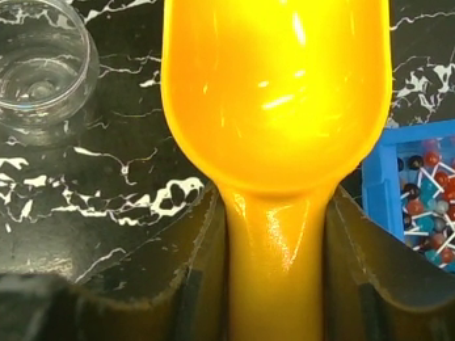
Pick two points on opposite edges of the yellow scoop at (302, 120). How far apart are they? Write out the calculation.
True span: about 5.2 cm
Edges: (168, 120), (384, 120)
Span in pixels = 384 - 168 = 216 px
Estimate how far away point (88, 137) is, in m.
0.378
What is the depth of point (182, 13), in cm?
13.5
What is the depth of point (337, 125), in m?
0.130
